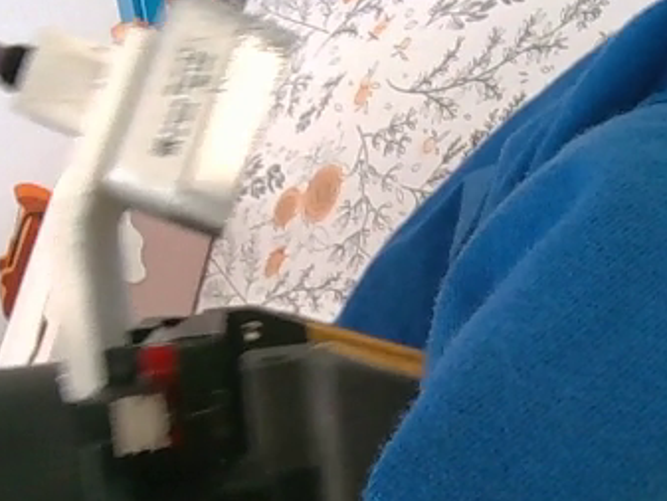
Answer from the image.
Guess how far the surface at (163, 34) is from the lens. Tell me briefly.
Maybe 15.3 cm.
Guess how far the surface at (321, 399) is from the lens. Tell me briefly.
Maybe 13.1 cm.
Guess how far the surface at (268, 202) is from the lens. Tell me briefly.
Maybe 55.1 cm.
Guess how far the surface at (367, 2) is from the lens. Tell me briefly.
Maybe 53.5 cm.
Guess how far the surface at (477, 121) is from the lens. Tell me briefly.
Maybe 39.1 cm.
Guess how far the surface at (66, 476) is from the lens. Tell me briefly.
Maybe 14.9 cm.
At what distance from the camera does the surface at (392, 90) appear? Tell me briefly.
About 46.9 cm from the camera.
